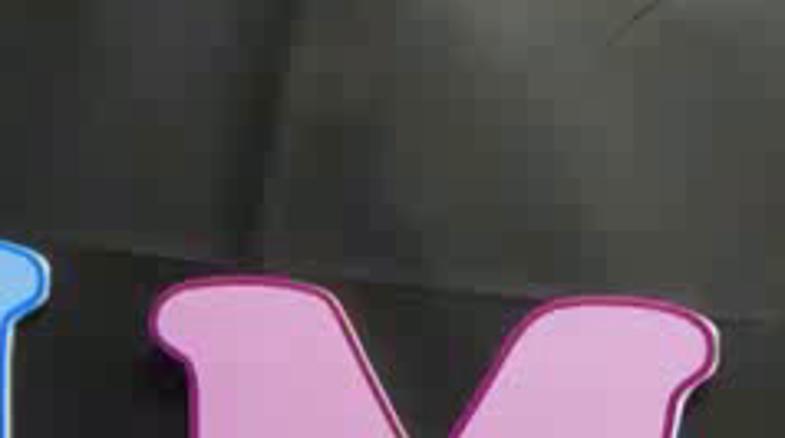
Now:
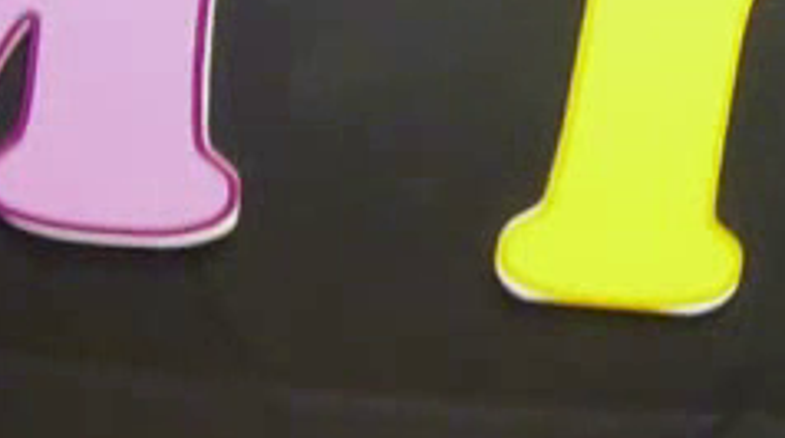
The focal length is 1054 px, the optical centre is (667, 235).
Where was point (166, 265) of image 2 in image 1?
out of view
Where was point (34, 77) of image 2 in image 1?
out of view
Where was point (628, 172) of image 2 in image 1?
out of view
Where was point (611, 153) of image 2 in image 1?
out of view
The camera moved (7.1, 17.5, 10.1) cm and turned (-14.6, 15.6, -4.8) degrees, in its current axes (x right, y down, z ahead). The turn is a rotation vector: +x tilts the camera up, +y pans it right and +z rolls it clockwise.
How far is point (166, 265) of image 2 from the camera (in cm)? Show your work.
Same point in image 1: out of view, so can't triangulate
Depth by eye ≈ 55.4 cm
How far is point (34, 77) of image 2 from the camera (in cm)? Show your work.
Same point in image 1: out of view, so can't triangulate
Depth by eye ≈ 50.8 cm
